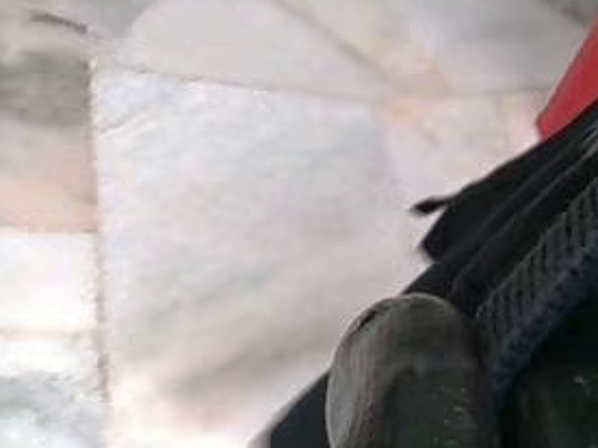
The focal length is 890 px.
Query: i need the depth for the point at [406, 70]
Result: about 41.4 inches
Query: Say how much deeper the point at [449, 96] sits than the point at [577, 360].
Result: about 37.9 inches
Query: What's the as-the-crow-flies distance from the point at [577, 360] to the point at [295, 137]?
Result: about 36.4 inches
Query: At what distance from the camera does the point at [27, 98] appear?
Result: about 39.4 inches
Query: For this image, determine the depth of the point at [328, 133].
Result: about 39.1 inches
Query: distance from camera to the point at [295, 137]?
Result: about 38.9 inches
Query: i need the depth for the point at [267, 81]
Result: about 40.6 inches
